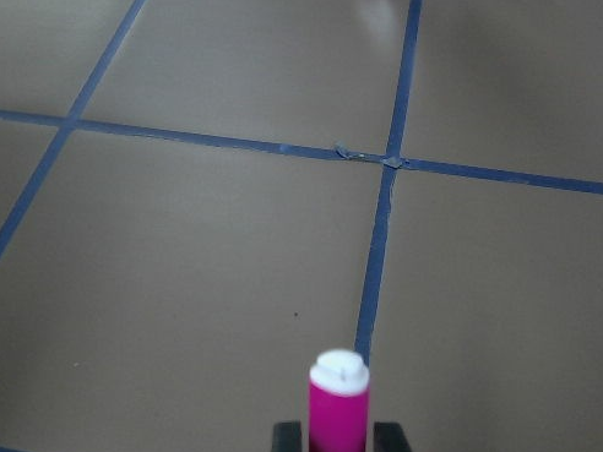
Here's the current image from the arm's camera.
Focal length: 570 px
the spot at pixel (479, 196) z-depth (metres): 0.390
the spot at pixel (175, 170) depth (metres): 0.409
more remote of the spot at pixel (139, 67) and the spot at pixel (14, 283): spot at pixel (139, 67)
